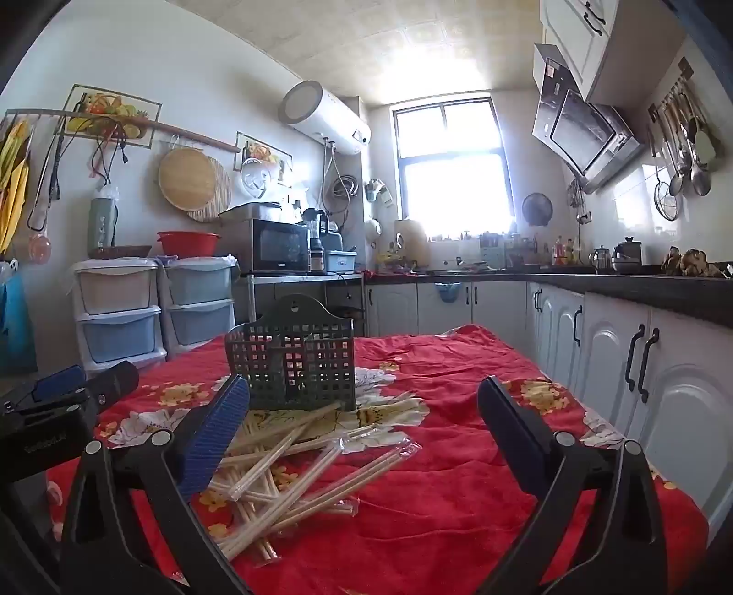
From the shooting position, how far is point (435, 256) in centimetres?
254.2

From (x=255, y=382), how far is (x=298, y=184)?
2.044 meters

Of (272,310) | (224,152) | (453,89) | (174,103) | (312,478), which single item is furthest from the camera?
(453,89)

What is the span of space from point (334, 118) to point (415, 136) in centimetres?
117.2

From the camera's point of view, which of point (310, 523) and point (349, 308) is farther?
point (349, 308)

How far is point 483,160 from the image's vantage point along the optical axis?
7.649 ft

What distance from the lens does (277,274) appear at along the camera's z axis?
134.9cm

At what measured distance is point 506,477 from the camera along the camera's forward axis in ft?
0.611

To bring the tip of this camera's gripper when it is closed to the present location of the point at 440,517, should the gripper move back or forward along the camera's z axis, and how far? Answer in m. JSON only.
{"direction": "forward", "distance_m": 0.027}

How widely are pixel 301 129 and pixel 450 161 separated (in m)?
1.487

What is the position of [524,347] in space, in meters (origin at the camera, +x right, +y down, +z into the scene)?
(1.152, 0.328, 1.763)

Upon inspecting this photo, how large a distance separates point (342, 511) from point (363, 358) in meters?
0.428

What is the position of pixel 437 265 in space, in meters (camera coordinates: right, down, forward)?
(0.679, -0.335, 2.536)

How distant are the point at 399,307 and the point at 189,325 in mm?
1529

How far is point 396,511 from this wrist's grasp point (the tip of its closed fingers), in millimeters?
132

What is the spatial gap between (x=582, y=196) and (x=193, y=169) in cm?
260.1

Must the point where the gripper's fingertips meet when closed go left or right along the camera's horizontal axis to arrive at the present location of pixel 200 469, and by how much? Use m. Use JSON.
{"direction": "left", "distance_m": 0.051}

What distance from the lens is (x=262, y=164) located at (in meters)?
1.625

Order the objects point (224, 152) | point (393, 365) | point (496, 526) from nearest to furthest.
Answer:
point (496, 526), point (393, 365), point (224, 152)

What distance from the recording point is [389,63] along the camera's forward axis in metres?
1.839

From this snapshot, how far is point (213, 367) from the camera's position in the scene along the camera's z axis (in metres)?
0.530

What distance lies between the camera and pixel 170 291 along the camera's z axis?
0.888 metres

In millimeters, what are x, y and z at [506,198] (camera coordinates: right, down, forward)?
(1328, -956, 2260)

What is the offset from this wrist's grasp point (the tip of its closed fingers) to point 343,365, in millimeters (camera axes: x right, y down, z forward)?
(-27, 45, 223)

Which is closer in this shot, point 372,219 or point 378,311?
point 378,311

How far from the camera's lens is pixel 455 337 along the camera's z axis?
68.8 cm

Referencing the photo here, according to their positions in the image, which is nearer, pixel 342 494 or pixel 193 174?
pixel 342 494
